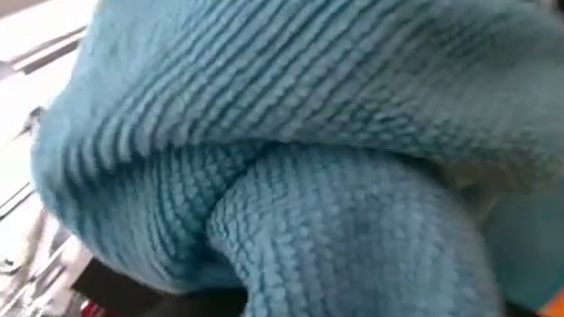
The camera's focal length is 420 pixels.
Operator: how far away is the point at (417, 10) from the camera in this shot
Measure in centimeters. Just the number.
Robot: 6.4
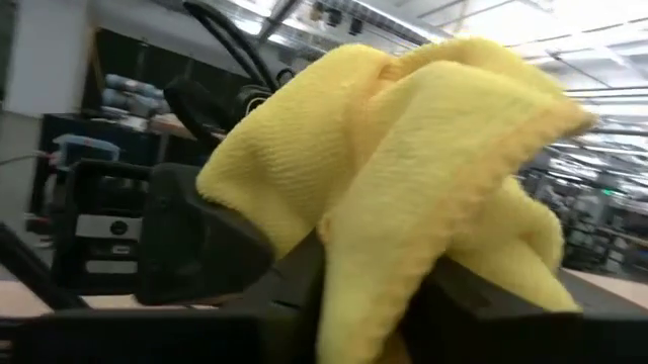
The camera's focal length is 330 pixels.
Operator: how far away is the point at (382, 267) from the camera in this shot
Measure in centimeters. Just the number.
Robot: 7.2
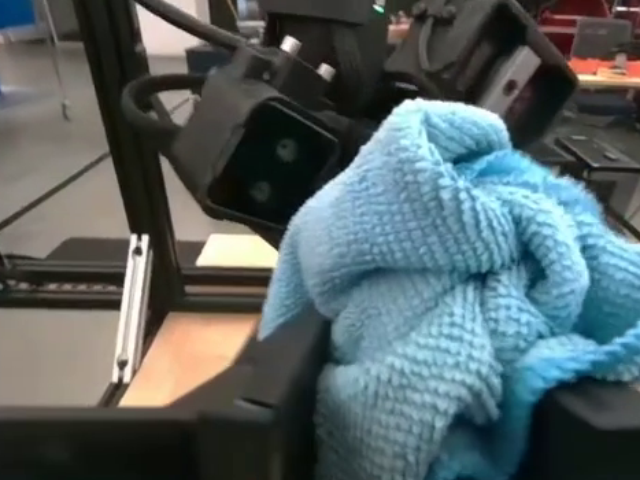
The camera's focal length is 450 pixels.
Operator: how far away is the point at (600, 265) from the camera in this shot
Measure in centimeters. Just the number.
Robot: 7.4
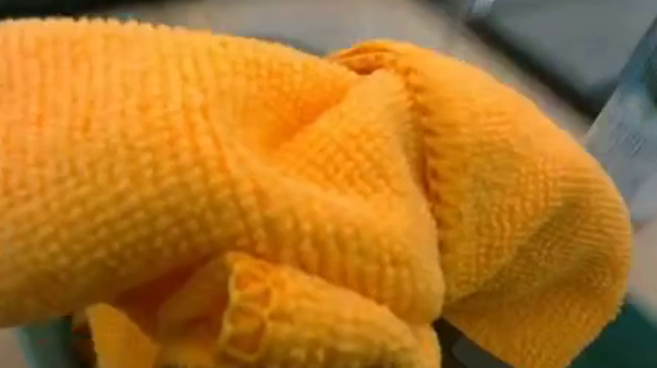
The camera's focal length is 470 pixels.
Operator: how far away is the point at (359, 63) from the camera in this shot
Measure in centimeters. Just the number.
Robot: 8.9
